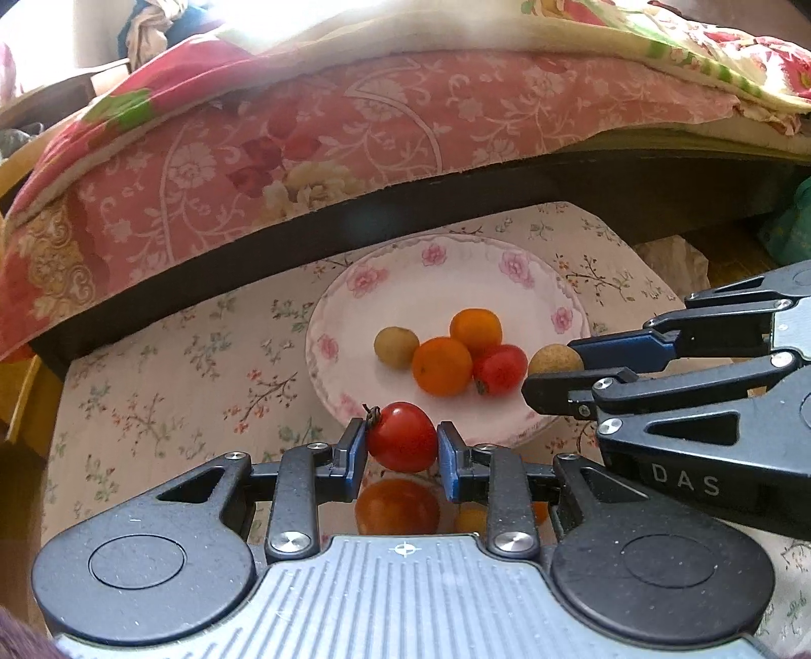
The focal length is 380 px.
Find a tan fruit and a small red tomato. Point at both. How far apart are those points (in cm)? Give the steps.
Tan fruit: at (396, 346), depth ≈ 23.8 cm
Small red tomato: at (402, 435), depth ≈ 14.3 cm
Difference across the image ≈ 3.3 cm
Depth difference = 23.8 - 14.3 = 9.5 cm
Distance = sqrt(difference across the image^2 + depth difference^2) = sqrt(3.3^2 + 9.5^2) = 10.1 cm
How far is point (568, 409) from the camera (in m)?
0.132
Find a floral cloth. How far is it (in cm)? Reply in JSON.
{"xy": [168, 375], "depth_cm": 27.5}
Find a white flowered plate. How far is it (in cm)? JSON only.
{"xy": [512, 269], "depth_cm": 27.9}
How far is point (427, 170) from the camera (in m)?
0.310
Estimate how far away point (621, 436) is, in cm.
8.4
